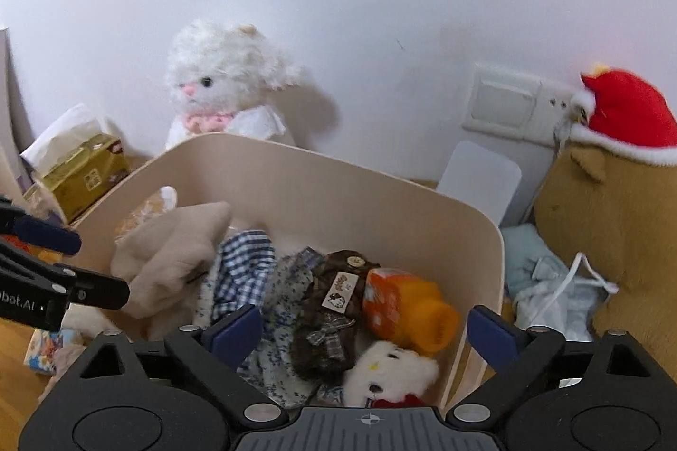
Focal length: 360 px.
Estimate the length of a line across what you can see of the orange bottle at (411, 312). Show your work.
Physical size ~ 7.8 cm
Endpoints: (365, 293), (456, 331)
Size in the image = sqrt((456 - 365)**2 + (331 - 293)**2) = 99 px
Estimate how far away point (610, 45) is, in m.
0.331
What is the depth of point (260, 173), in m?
0.325
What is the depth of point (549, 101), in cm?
39.4
